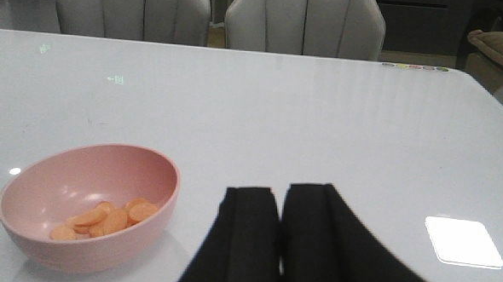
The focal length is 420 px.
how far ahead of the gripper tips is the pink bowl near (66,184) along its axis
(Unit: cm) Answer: 23.1 cm.
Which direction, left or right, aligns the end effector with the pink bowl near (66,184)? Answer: Left, as far as I can tell.
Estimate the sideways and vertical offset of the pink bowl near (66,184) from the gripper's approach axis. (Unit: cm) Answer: Move 18.7 cm to the left and 13.1 cm down.
